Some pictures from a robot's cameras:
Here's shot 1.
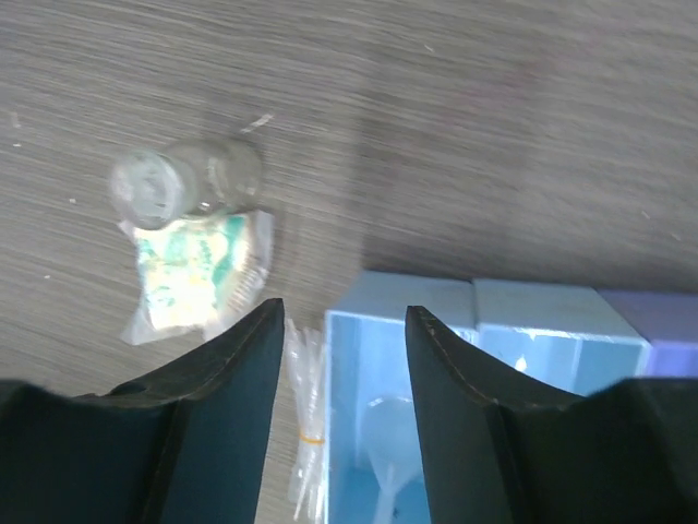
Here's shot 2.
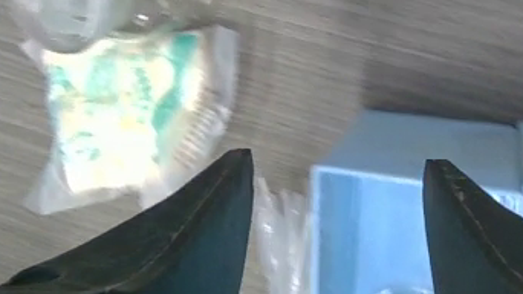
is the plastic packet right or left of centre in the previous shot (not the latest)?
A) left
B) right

A

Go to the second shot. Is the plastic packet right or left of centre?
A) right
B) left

B

